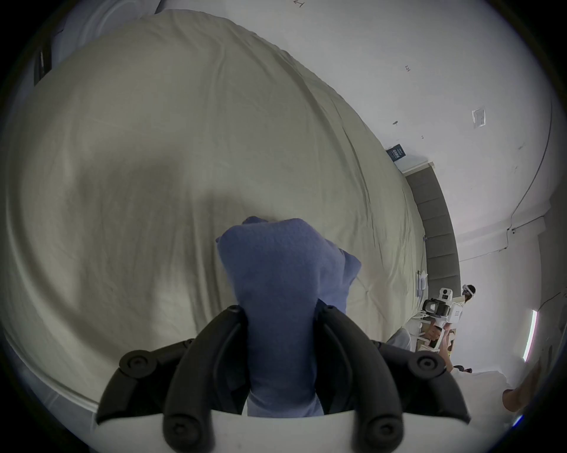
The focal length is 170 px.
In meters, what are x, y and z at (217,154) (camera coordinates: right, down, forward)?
(-0.074, -0.083, 0.170)

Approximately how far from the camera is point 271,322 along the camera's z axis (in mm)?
82

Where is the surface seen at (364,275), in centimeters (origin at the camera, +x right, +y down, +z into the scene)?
(16.8, 9.9, 31.2)

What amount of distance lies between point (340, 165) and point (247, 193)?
0.260m

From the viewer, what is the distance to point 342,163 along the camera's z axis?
36.1 cm

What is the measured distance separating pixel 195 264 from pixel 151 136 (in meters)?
0.142

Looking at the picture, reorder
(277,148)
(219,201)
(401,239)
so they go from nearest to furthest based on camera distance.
(219,201) → (277,148) → (401,239)

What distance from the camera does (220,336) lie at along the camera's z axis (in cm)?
6.4

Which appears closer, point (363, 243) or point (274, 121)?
point (274, 121)

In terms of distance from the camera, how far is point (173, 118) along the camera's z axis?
139 millimetres

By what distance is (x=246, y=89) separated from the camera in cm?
22.6

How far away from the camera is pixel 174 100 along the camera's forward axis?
14.1cm

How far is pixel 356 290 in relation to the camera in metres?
0.280

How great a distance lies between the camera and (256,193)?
0.630ft

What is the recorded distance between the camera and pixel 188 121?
5.97 inches

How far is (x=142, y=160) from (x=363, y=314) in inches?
16.40

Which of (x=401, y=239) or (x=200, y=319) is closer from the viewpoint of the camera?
(x=200, y=319)

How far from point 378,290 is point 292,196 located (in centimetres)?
31.5

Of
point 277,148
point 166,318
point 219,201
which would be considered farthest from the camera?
point 277,148

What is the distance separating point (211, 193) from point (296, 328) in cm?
14.2

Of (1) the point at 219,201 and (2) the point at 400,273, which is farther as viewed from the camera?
(2) the point at 400,273

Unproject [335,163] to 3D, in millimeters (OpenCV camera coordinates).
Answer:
(115, -139, 340)

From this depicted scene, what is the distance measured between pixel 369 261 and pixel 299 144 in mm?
284
